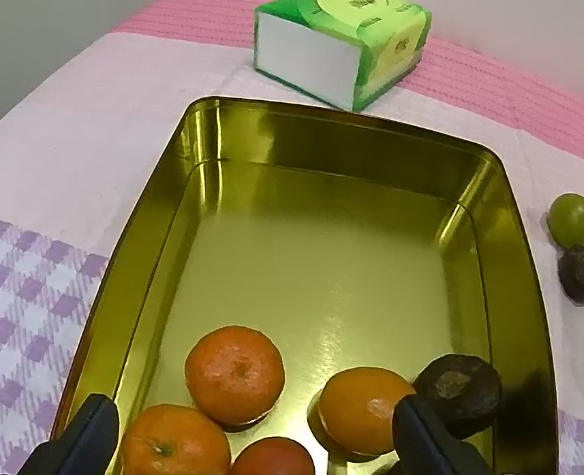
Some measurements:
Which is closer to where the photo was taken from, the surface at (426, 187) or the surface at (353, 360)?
surface at (353, 360)
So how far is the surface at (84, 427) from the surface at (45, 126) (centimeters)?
27.2
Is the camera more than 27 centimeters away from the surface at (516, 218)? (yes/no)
no
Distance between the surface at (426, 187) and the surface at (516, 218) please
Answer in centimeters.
7.1
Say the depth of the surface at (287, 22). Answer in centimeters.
28.2
